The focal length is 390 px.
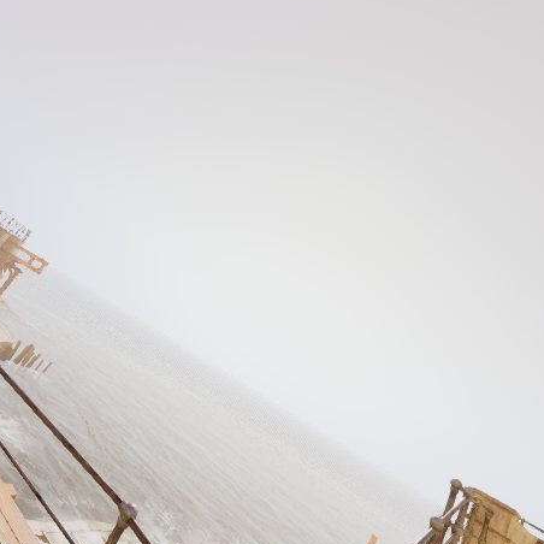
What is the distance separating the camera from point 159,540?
2008cm

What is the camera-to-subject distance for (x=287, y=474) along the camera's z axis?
225 feet

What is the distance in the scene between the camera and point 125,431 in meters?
36.5

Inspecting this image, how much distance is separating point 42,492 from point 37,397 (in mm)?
13812

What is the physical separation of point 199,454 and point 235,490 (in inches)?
268

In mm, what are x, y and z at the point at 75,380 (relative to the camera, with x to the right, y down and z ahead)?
(-21774, 11708, 42530)

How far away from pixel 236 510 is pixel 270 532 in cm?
325

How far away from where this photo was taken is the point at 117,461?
28.6m

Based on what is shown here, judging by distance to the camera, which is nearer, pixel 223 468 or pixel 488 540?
pixel 488 540

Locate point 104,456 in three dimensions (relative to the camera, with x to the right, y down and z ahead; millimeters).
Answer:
(-11917, 12767, 27892)

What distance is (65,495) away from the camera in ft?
66.4

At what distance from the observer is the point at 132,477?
27.7m

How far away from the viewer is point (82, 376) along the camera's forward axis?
46704 mm

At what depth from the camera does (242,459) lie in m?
58.0

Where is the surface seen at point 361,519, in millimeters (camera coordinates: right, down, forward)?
(14752, 41274, 71208)

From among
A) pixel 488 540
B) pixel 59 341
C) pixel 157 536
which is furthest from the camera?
pixel 59 341

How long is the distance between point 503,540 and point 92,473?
556cm

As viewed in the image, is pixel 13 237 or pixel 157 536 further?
pixel 13 237

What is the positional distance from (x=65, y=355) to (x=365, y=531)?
5045 centimetres

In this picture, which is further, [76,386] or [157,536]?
[76,386]

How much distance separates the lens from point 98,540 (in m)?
16.5

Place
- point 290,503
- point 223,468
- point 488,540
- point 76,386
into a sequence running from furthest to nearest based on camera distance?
point 290,503 > point 223,468 > point 76,386 > point 488,540

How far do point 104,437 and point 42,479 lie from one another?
11.7m
